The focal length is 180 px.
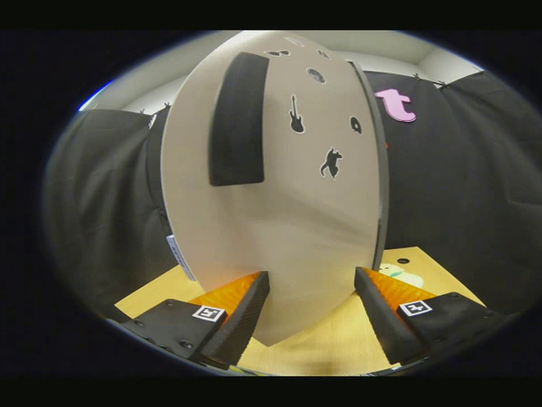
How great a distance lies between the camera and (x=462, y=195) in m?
0.560

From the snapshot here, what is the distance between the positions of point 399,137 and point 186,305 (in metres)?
1.022

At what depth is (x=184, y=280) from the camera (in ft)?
2.035

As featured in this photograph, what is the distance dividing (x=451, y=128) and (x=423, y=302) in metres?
1.102

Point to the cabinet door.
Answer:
[282,226]

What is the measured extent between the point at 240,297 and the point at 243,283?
23 mm

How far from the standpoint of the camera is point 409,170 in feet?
2.318

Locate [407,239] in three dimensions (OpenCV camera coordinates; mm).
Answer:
(702, 217, 752)

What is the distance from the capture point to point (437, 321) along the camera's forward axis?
37 mm

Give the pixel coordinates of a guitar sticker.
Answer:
[295,114]

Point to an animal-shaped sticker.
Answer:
(331,163)

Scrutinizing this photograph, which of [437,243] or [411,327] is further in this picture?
[437,243]

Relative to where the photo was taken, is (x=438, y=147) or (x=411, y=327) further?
(x=438, y=147)

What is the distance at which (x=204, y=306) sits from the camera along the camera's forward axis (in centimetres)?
8.1

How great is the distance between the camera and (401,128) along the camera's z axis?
0.690 m

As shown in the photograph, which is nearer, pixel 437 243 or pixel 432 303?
pixel 432 303

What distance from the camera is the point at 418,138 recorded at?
2.150 ft

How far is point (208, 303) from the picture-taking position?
9.1 cm

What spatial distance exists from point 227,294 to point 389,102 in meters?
1.115

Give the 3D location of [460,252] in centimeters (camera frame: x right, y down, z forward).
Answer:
(104.6, 31.8, 58.2)

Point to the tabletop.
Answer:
(333, 345)

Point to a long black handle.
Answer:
[237,119]
